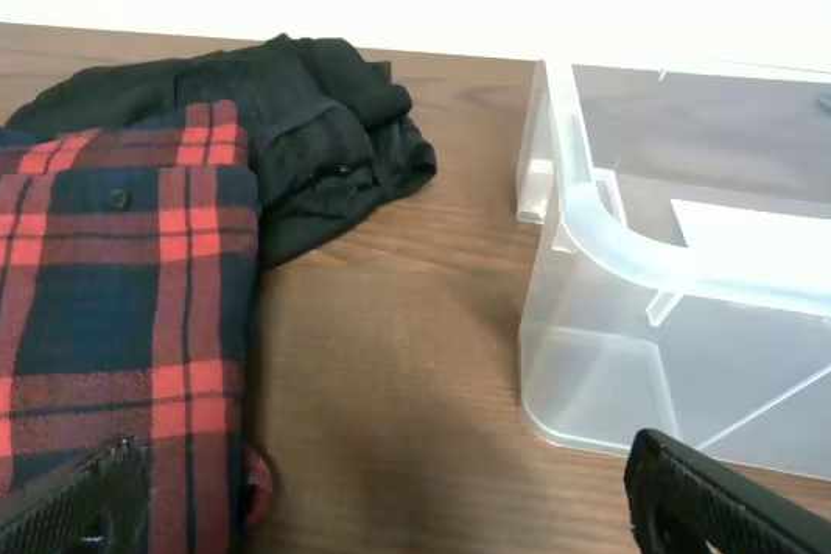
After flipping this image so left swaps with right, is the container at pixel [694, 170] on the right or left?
Left

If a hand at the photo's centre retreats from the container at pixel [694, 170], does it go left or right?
Left

